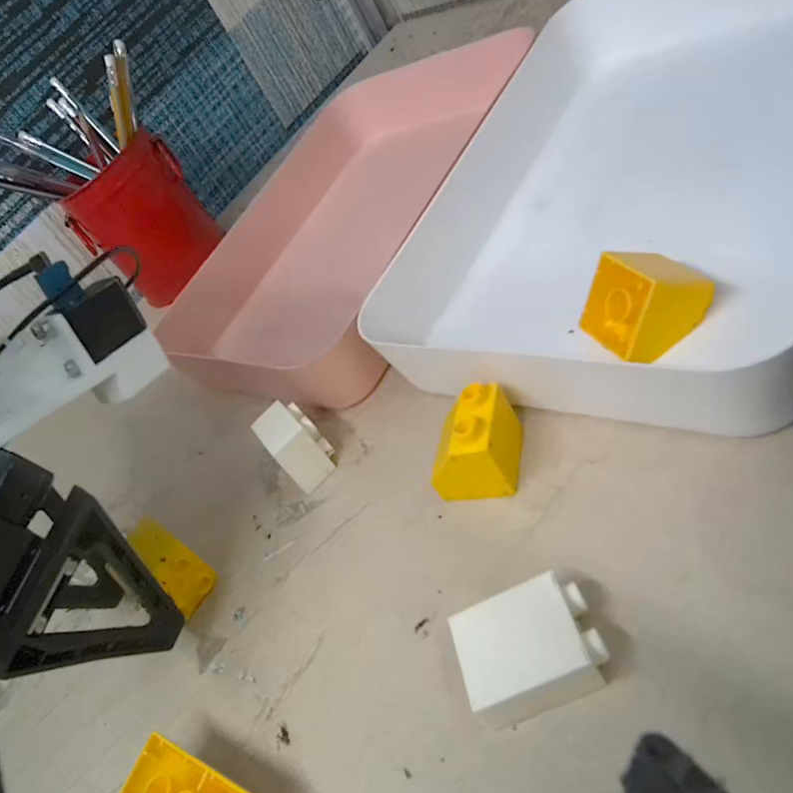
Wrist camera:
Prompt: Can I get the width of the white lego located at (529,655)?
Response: 3.9 centimetres wide.

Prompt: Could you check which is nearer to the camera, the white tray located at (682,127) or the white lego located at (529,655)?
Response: The white lego, by the look of it.

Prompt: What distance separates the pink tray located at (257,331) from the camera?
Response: The depth is 46.1 centimetres.

